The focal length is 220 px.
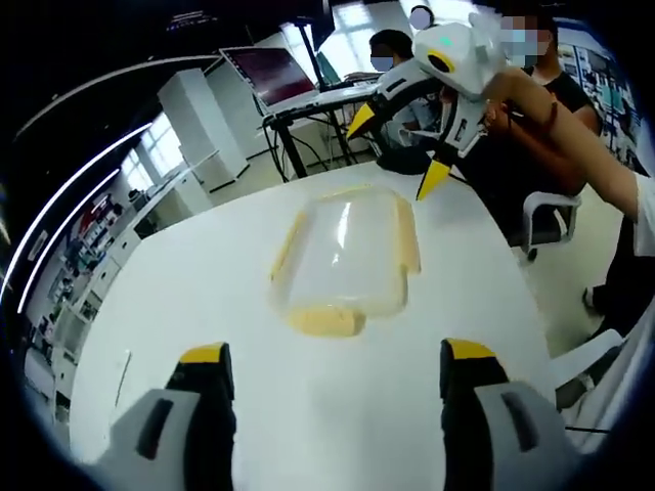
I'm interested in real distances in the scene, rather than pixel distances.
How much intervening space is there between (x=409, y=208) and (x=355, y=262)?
0.340 feet

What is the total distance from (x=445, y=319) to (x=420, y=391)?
61 millimetres

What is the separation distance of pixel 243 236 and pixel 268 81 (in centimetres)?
41.3

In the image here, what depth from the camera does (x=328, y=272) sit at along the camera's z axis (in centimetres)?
22.8

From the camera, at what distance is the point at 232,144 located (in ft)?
11.388

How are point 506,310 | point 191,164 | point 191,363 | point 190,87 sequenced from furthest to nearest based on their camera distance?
point 191,164, point 190,87, point 506,310, point 191,363

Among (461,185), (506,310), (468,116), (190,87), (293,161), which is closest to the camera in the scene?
(506,310)

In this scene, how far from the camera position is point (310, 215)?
1.058 feet

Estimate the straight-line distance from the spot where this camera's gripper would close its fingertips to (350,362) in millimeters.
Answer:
53

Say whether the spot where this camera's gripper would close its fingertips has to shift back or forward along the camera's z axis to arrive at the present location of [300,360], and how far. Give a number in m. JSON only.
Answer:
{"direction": "forward", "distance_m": 0.041}

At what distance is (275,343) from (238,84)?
4644mm

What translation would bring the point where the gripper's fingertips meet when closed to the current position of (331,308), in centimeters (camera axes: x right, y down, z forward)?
(0.1, 0.5, 6.0)

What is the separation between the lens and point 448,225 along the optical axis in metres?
0.220

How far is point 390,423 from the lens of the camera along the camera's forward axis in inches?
4.18

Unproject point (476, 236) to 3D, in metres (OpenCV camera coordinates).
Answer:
(0.153, -0.009, 0.194)

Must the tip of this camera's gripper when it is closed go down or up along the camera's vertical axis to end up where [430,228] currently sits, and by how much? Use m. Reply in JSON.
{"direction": "up", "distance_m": 0.069}

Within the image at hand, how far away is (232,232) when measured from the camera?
14.99 inches

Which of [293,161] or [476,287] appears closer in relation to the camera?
[476,287]

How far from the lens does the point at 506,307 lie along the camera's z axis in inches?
5.17

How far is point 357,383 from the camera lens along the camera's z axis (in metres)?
0.137

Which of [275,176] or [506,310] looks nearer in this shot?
[506,310]

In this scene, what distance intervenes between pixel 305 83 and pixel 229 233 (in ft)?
1.769

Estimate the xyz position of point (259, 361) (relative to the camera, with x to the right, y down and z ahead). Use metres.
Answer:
(-0.070, 0.110, 0.174)

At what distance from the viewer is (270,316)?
0.211 m

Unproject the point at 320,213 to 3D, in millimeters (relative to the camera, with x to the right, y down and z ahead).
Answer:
(-19, -47, 318)

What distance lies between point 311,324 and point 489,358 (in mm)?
148

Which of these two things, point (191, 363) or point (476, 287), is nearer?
point (191, 363)
